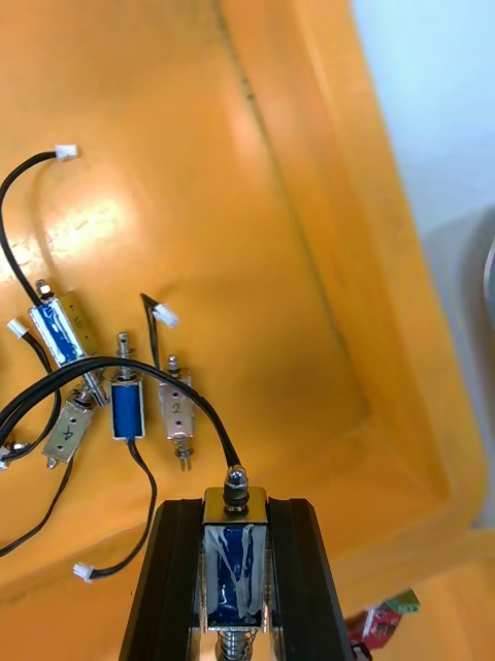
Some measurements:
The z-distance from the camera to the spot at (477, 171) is 196mm.
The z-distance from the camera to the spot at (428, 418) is 148mm.
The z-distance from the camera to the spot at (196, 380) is 203mm.
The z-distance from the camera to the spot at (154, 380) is 198mm.
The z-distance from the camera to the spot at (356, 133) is 121mm.
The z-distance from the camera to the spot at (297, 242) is 192mm.
